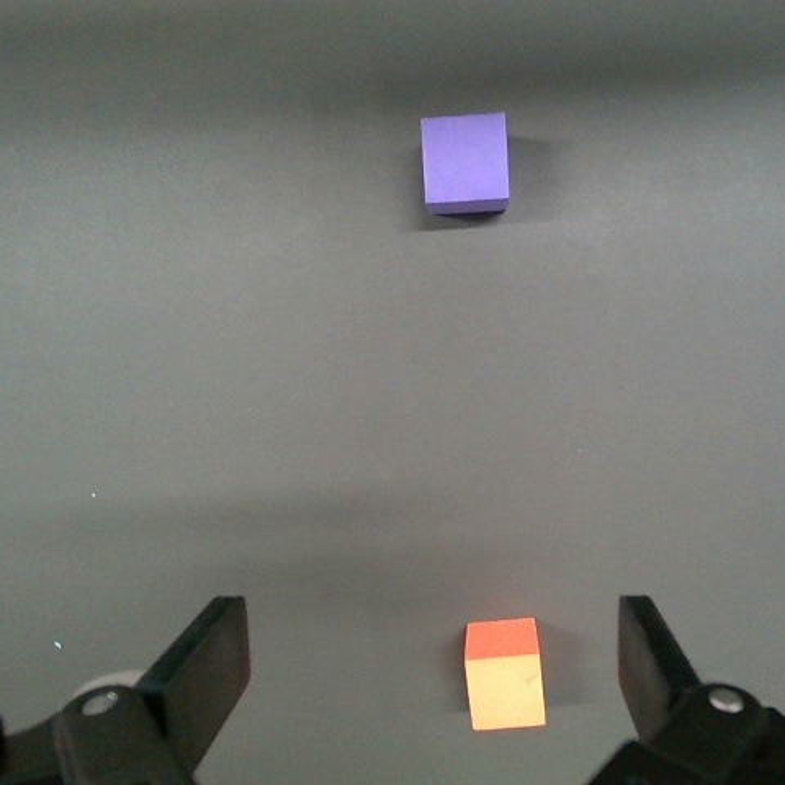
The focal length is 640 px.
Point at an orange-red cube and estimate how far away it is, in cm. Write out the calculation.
Pixel: (506, 672)
Endpoints: (464, 678), (541, 671)
Span in pixels = √((541 - 464)² + (678 - 671)²) = 77 px
True span ≈ 6.2 cm
Distance from the camera = focal length × true span / span in pixels = 640 × 6.2 / 77 = 51.5 cm
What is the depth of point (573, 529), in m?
0.55
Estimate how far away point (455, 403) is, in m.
0.54
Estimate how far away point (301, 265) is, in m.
0.53
